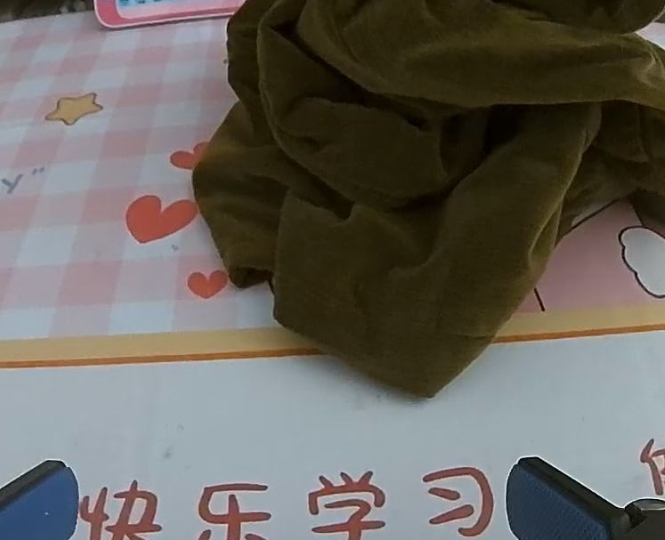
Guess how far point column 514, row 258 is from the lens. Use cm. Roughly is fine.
22 cm
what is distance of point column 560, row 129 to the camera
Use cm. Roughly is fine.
23 cm
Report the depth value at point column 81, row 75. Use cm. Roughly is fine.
40 cm
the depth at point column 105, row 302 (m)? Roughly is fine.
0.26 m
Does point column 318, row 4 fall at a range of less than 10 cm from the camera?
no
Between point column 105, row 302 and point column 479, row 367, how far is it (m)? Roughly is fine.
0.15 m
